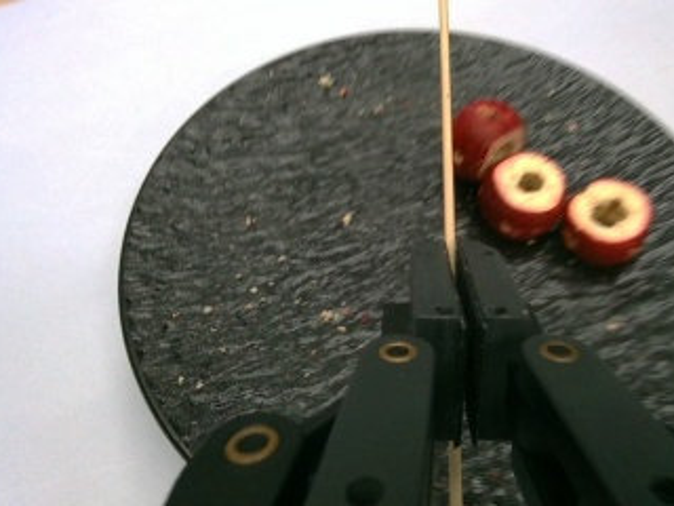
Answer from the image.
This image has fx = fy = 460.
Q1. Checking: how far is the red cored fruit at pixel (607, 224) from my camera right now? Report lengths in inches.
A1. about 6 inches

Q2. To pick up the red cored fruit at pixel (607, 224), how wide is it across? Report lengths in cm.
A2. about 3 centimetres

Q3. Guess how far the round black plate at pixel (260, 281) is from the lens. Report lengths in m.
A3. about 0.15 metres

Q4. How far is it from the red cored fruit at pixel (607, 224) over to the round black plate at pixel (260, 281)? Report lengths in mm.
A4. about 122 millimetres

